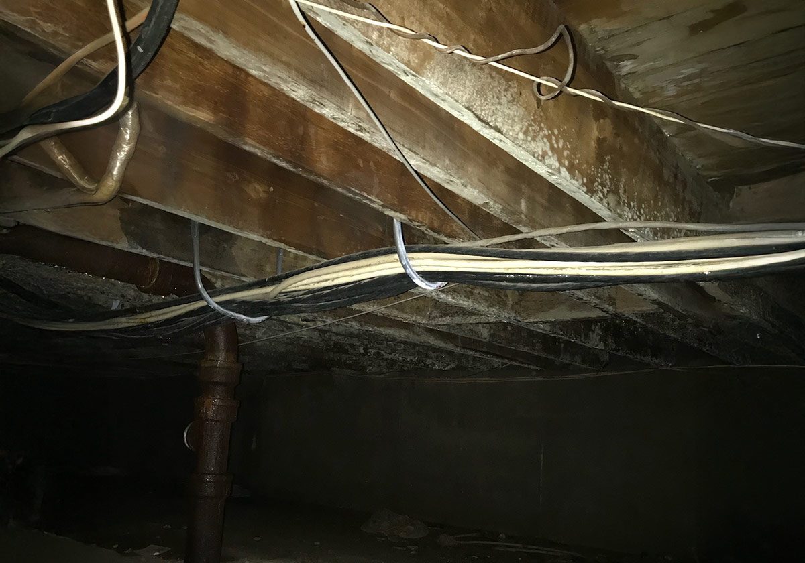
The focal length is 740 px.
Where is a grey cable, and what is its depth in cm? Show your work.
Location: (201, 285)
Opposite edges: (190, 222), (241, 322)
Apparent size = √((241 - 190)² + (322 - 222)²) = 112 px
Real size ≈ 20.5 cm
Depth = focal length × real size / apparent size = 740 × 20.5 / 112 = 135.4 cm
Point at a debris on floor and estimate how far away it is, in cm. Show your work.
Location: (394, 525)
Opposite edges: (366, 521), (427, 531)
Apparent size = √((427 - 366)² + (531 - 521)²) = 62 px
Real size ≈ 26.3 cm
Depth = focal length × real size / apparent size = 740 × 26.3 / 62 = 313.9 cm
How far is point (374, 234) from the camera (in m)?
1.492
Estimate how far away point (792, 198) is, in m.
1.366
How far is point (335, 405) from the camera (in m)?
3.800
